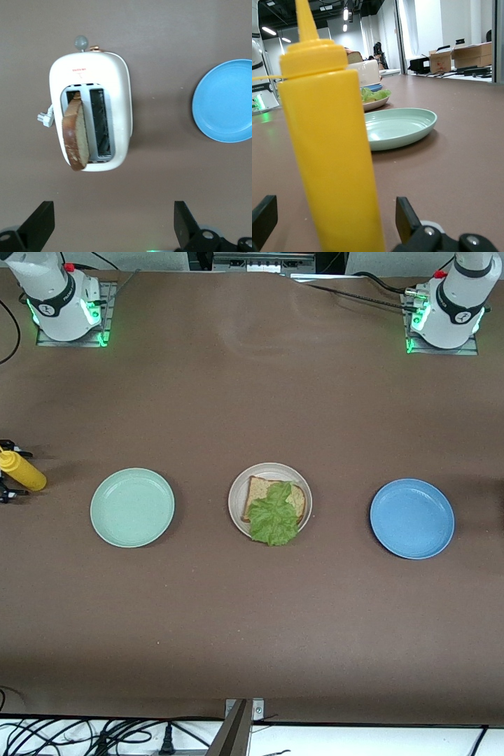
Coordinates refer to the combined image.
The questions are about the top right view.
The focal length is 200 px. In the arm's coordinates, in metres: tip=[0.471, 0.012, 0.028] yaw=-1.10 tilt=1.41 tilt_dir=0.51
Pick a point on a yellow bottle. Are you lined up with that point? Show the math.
Yellow bottle: pixel (330, 152)
Spot straight below the gripper: (347, 235)
Error right in the image ≈ 0.013 m (as if seen from straight overhead; perspective puts the point's pixel left of the landing spot)
Error up in the image ≈ -0.050 m (as if seen from straight overhead; perspective puts the point's pixel above the landing spot)
Image right, in the arm's axes = (cos(yaw), sin(yaw)) = (cos(-1.10), sin(-1.10)) = (0.454, -0.891)
Image up, in the arm's axes = (-sin(yaw), cos(yaw)) = (0.891, 0.454)
Move = error right × image right + error up × image up = 0.013 × (0.454, -0.891) + (-0.050) × (0.891, 0.454) = (-0.039, -0.034) m
New position = tip + move = (0.471, 0.012) + (-0.039, -0.034) = (0.432, -0.022) m
Distance to move = √((-0.039)² + (-0.034)²) = 0.052 m
Lined up (within 0.02 m)? 0.052 ≥ 0.02, so no
